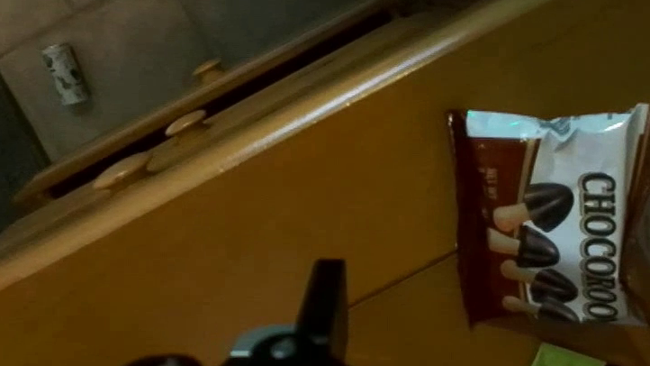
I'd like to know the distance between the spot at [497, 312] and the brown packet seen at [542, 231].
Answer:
Approx. 5.0 cm
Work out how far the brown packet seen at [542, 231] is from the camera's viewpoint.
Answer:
Approx. 25.6 cm
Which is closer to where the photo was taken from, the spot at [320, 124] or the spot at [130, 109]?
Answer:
The spot at [320, 124]
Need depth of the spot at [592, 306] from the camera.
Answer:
Approx. 26.0 cm
